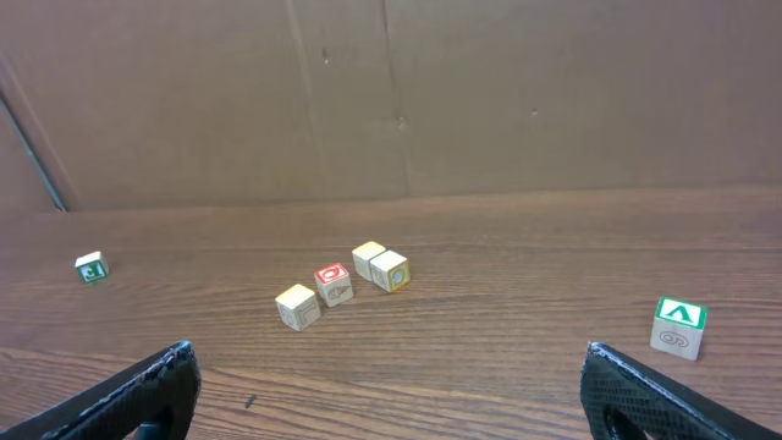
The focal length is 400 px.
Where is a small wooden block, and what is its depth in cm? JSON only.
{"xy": [679, 317], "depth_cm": 29.5}
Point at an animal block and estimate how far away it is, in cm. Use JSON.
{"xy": [389, 264], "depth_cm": 42.5}
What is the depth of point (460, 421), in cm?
28.1
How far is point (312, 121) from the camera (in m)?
0.643
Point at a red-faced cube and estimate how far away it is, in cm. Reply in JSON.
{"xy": [332, 276], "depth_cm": 41.8}
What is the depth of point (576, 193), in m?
0.573
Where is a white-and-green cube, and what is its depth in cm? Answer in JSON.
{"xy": [91, 263], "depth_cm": 54.5}
